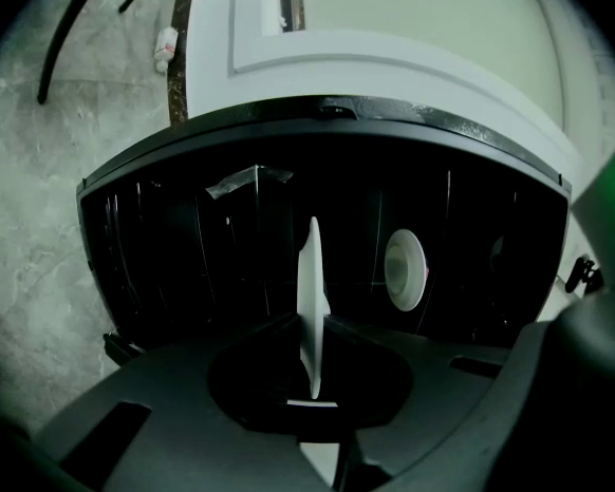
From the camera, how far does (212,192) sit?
16.8 cm

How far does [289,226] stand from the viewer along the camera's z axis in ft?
1.250

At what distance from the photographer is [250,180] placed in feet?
0.499

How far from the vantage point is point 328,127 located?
97 millimetres

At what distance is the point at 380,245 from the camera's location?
0.373m

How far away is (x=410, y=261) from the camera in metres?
0.237

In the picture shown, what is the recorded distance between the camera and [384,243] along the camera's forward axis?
36.9 cm

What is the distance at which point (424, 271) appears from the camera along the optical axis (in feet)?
0.681

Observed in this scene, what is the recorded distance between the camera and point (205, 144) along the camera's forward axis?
0.101m
